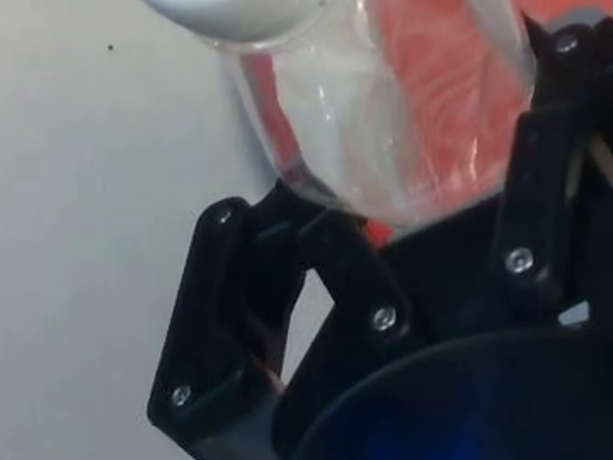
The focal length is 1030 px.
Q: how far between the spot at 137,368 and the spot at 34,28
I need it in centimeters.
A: A straight line from the spot at 137,368 to the spot at 34,28 would be 17.6 cm long.
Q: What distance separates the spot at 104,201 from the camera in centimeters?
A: The distance between the camera and the spot at 104,201 comes out to 51.6 cm.
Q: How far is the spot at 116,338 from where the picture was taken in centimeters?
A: The distance between the camera and the spot at 116,338 comes out to 52.6 cm.
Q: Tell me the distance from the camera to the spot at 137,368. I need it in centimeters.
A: From the lens, the spot at 137,368 is about 52.8 cm away.
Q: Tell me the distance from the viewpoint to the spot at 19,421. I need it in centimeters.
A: From where the picture was taken, the spot at 19,421 is about 53.6 cm away.
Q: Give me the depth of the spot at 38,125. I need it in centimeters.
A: Measured from the camera, the spot at 38,125 is 51.2 cm away.
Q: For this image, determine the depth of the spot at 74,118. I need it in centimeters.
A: The spot at 74,118 appears at a camera distance of 51.1 cm.
